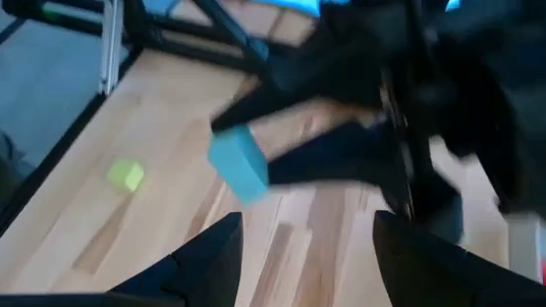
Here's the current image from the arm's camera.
<question>Is the yellow-green block at (125, 172) further left than the gripper is? (Y/N)</question>
<answer>Y</answer>
<question>Lateral offset, tool tip to the teal block at (236, 157), in m?</question>
<answer>Roughly 0.030 m to the left for the teal block at (236, 157).</answer>
<question>How far up or down in the gripper frame must the TCP shift to be aligned with the teal block at (236, 157), in m?</question>
<answer>A correction of 0.007 m up.</answer>
